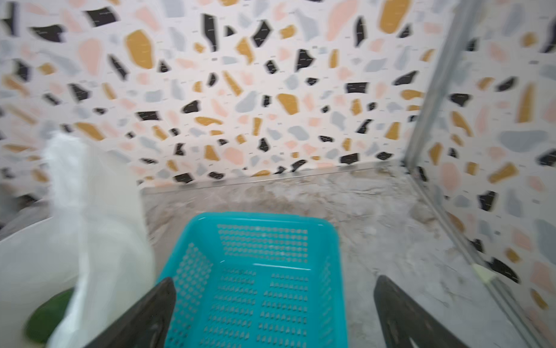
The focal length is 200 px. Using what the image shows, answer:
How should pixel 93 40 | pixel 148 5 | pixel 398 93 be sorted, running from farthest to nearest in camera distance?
1. pixel 398 93
2. pixel 93 40
3. pixel 148 5

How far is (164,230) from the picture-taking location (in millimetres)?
487

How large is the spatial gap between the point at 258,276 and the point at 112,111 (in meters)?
0.488

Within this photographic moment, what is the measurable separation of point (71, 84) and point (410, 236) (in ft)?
2.548

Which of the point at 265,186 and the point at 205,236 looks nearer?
the point at 205,236

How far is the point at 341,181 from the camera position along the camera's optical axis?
536 millimetres

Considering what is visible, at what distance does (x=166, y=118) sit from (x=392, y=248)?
1.880ft

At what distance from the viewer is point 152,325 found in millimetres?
77

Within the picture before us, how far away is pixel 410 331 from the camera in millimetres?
72

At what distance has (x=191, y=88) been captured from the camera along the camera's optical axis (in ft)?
1.481

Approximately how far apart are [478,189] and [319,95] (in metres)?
0.372

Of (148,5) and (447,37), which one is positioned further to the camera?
(447,37)

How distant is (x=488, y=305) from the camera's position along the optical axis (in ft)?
1.052

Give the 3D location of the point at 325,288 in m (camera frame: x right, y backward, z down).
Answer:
(0.074, -0.317, 0.167)

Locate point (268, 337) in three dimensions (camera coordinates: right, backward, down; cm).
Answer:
(-1.5, -31.8, 23.9)

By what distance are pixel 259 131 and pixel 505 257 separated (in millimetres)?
547

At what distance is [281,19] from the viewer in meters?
0.378

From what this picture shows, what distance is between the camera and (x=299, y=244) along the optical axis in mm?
364

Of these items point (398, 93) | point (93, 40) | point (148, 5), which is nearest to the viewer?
point (148, 5)

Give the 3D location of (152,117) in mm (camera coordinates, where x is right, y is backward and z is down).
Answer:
(-307, -488, -131)

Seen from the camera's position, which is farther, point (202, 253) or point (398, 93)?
point (398, 93)

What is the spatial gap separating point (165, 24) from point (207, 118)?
0.616 feet

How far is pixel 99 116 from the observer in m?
0.478
